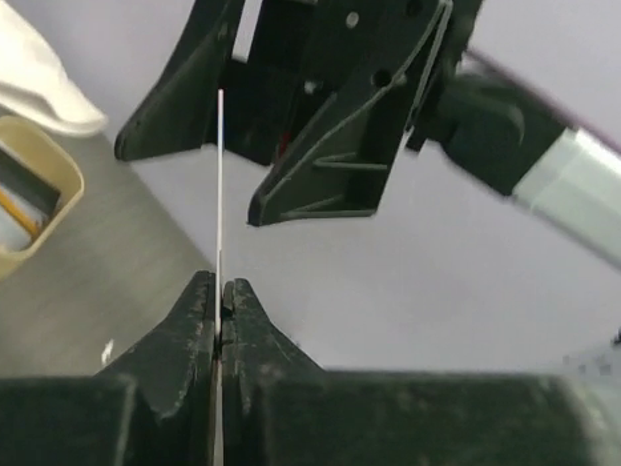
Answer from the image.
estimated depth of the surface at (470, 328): 77 centimeters
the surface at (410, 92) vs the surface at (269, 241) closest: The surface at (410, 92)
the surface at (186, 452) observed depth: 5 centimeters
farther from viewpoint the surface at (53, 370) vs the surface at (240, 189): The surface at (240, 189)
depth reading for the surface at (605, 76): 67 centimeters
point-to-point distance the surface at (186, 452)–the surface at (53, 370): 43 centimeters
